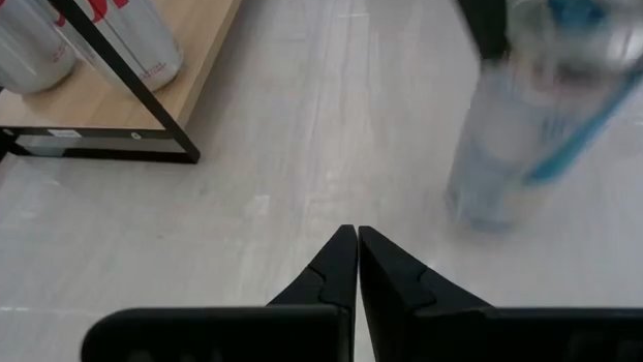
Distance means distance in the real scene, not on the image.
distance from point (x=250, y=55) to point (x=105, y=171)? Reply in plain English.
Going straight from point (x=250, y=55) to point (x=105, y=171) covers 185 mm.
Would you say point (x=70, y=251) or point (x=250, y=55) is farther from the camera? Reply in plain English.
In terms of distance to the camera, between point (x=70, y=251) and point (x=250, y=55) the larger belongs to point (x=250, y=55).
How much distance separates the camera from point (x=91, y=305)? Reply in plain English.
Point (x=91, y=305) sits 252 mm from the camera.
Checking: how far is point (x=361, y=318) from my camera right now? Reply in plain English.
The camera sees point (x=361, y=318) at a depth of 218 mm.
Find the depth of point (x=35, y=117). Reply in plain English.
The z-distance from the camera to point (x=35, y=117) is 286 mm.
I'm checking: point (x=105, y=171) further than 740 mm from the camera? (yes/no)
no
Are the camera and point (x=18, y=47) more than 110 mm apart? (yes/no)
yes
